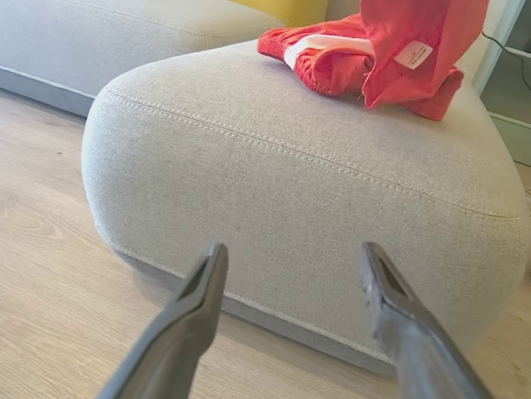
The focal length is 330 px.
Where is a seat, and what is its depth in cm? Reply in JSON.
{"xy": [293, 159], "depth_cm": 35.4}
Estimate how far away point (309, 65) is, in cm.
37.8
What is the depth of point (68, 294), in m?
0.535
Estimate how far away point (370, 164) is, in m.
0.347
